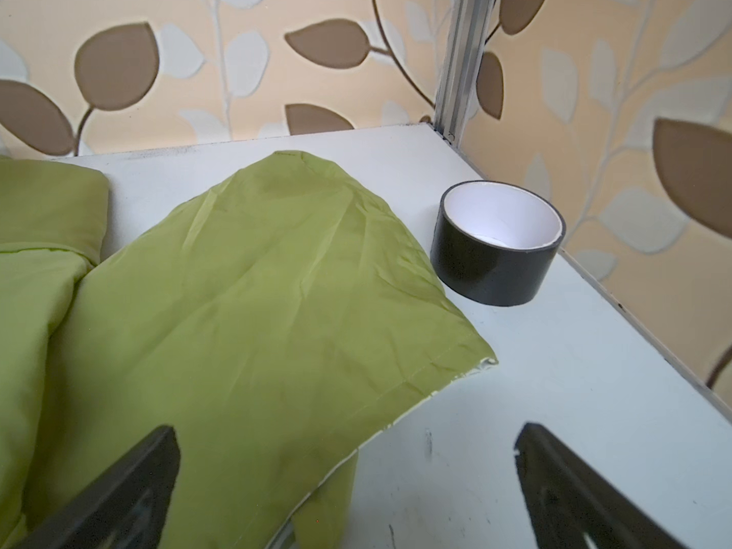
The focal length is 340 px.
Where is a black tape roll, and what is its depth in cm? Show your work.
Pixel: (500, 229)
Edge pixels: (468, 297), (516, 185)
Span in the image = √((516 - 468)² + (297 - 185)²) = 122 px
True span ≈ 9.3 cm
Distance = focal length · true span / span in the image = 340 · 9.3 / 122 = 25.9 cm
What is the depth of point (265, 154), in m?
0.422
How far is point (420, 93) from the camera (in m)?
0.510
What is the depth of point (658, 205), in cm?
28.0
